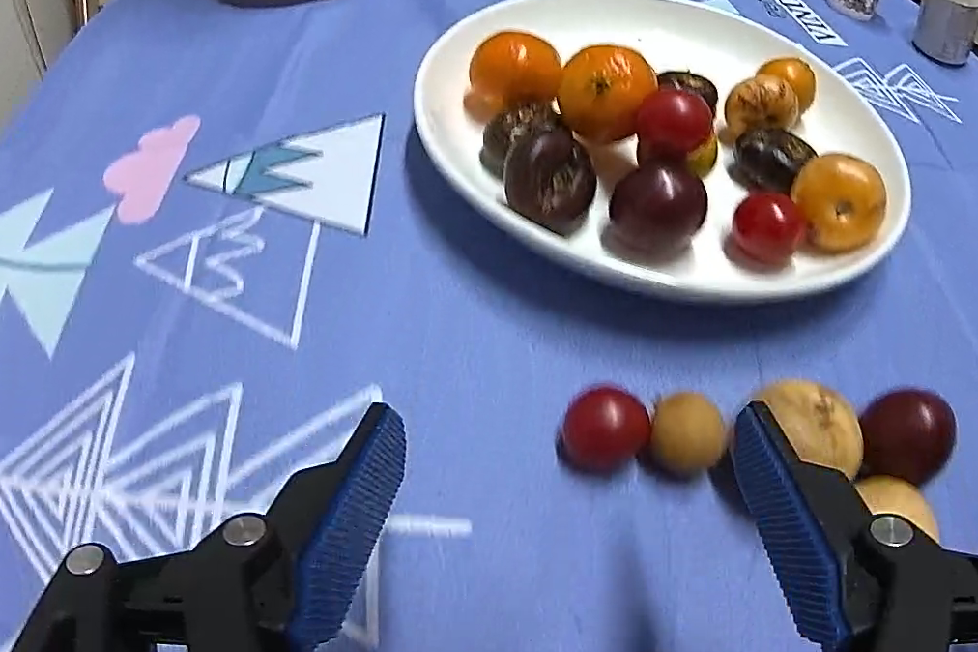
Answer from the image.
Any idea how wide the red tomato at (x=769, y=226) is (cm)? Just the number.
Answer:
3.1
Which has the larger depth value, the red tomato at (x=769, y=226) or the white plate at (x=715, y=44)?
Answer:
white plate
The white plate at (x=715, y=44) to the red tomato at (x=769, y=226), how far (cm)? Just the number.
Answer:
19.1
